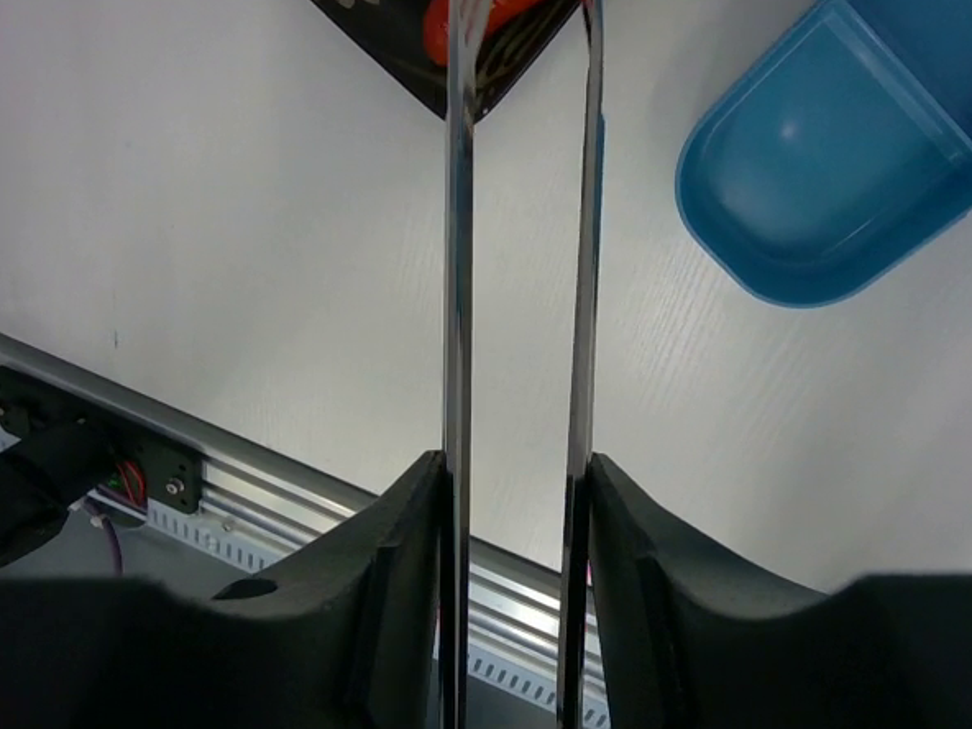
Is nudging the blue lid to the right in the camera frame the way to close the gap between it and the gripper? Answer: no
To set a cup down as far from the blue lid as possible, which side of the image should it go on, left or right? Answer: left
